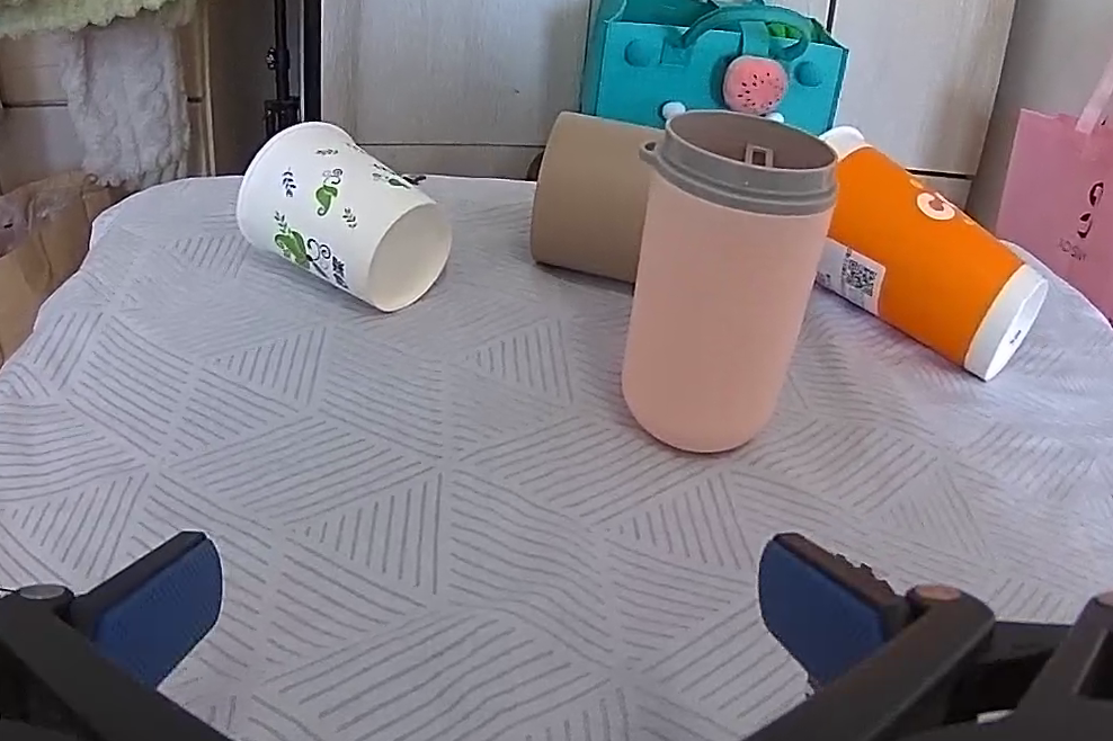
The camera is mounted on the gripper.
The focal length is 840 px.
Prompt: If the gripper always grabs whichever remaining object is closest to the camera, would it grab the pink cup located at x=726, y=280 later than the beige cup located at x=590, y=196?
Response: no

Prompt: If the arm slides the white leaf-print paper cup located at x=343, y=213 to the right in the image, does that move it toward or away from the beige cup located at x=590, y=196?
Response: toward

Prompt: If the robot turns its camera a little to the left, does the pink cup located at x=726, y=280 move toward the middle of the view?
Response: no

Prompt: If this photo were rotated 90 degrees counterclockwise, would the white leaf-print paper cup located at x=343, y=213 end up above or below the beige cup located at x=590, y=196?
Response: below

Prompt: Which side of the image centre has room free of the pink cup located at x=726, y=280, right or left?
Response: left

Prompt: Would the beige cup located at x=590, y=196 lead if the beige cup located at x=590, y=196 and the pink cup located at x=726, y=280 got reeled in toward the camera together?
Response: no

